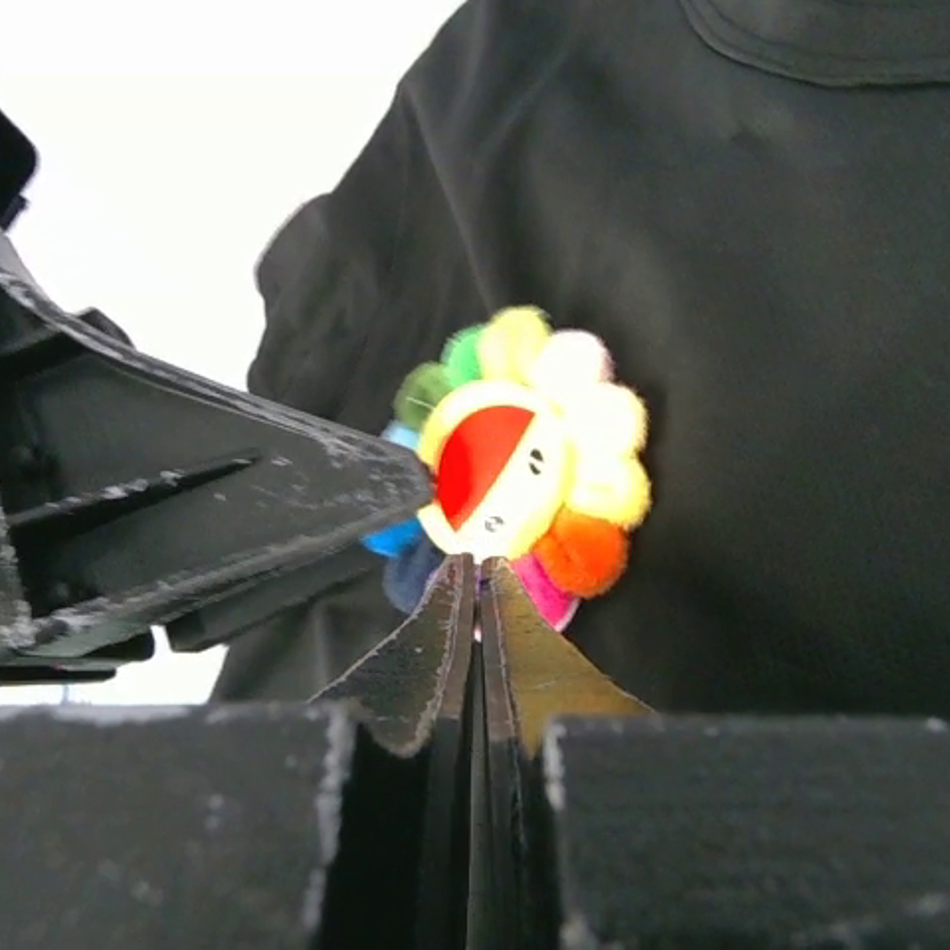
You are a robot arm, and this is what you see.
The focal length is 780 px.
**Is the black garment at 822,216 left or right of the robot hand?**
Should be right.

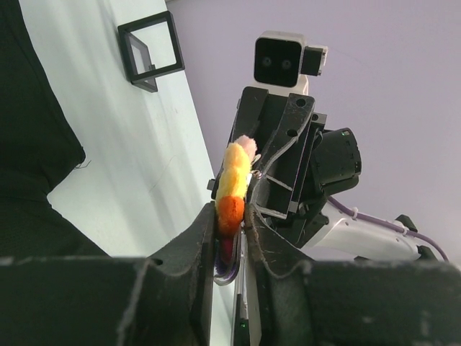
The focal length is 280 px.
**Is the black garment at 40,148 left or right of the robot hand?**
Should be left.

